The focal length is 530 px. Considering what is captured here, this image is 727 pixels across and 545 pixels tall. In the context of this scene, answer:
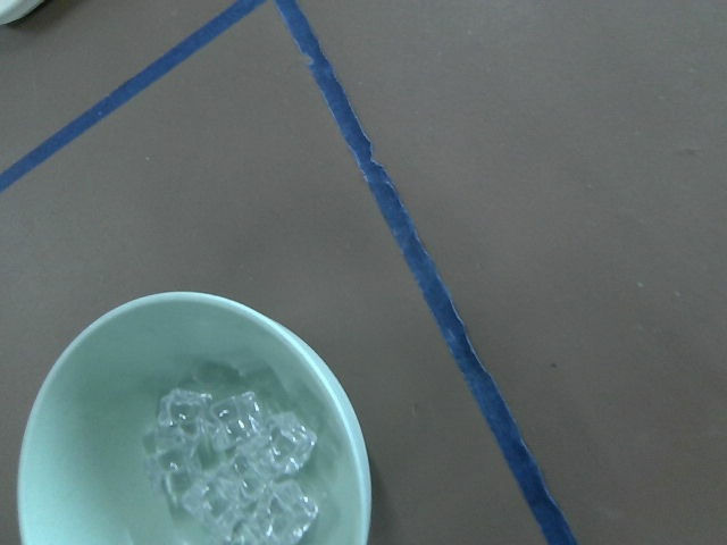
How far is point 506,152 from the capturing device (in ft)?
0.693

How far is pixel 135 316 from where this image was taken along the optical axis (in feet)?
0.630

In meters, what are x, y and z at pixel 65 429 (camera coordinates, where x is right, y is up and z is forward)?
(-0.119, -0.063, 0.208)

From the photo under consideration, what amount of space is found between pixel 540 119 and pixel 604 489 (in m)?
0.141

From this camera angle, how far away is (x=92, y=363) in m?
0.203

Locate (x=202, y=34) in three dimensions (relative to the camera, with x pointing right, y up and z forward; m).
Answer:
(-0.081, 0.118, 0.261)

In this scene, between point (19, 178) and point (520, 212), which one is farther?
point (19, 178)

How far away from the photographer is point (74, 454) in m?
0.211

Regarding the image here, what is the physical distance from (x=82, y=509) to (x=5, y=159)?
198 mm

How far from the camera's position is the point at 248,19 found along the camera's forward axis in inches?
10.01

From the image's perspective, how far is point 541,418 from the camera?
0.196 metres

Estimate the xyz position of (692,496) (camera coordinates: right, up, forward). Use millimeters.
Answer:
(113, -78, 180)

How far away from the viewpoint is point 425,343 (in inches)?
8.36

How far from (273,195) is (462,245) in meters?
0.089

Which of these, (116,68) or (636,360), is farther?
(116,68)

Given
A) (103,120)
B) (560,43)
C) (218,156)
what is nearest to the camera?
(560,43)

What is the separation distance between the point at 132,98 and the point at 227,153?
67mm

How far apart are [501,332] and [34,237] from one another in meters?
0.244

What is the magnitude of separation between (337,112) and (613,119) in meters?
0.113

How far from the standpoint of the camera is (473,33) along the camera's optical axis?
22.1cm

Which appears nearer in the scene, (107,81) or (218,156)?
(218,156)

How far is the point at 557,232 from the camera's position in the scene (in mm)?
202

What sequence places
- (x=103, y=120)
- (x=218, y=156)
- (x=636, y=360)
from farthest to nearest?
(x=103, y=120)
(x=218, y=156)
(x=636, y=360)
